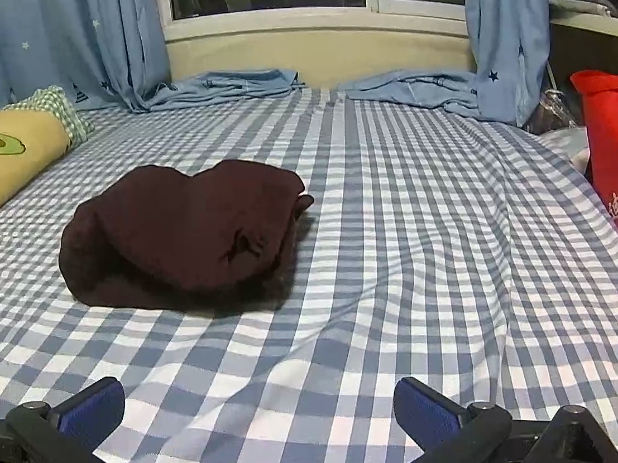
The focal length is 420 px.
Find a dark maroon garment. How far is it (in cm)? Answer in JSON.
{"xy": [165, 239], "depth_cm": 41.7}
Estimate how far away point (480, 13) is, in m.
0.959
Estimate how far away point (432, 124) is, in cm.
96.2
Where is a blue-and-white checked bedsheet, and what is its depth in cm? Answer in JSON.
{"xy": [460, 259], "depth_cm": 46.3}
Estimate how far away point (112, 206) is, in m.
0.406
